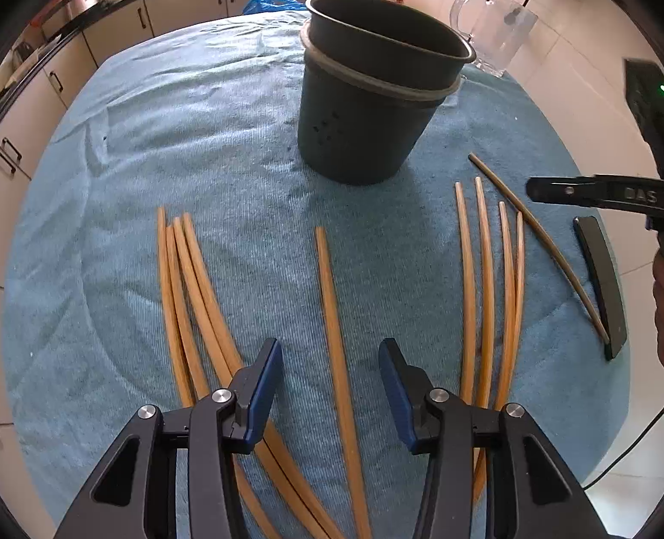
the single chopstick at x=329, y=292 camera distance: 5.3 in
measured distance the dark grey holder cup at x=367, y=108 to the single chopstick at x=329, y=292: 3.6 in
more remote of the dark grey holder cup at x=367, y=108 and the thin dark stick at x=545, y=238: the thin dark stick
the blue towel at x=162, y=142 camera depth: 6.1 in
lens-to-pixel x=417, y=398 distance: 2.9 in
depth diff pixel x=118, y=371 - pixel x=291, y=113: -2.7 in
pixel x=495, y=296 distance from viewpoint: 5.9 in
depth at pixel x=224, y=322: 4.8 in
